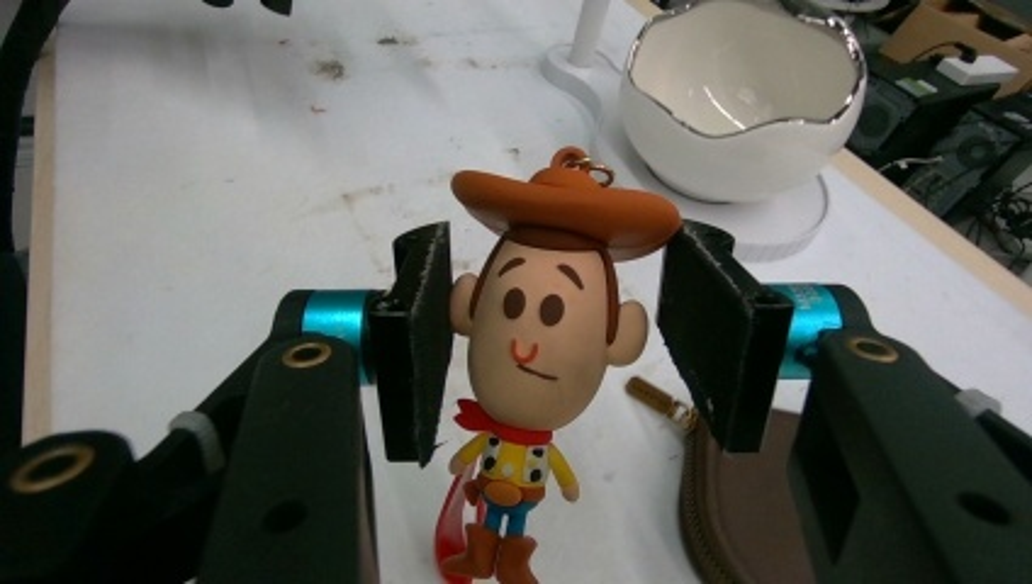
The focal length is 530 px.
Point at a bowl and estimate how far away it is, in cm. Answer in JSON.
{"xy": [736, 98], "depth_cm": 35.9}
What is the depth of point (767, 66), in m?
0.34
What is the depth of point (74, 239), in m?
0.26
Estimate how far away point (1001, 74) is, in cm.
143.1
